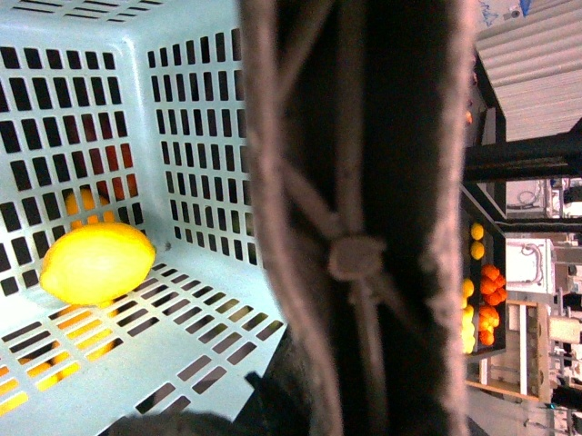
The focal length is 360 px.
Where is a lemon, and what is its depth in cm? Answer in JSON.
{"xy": [99, 263], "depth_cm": 26.1}
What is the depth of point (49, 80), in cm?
25.6
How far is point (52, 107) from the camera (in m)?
0.261
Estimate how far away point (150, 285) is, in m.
0.305
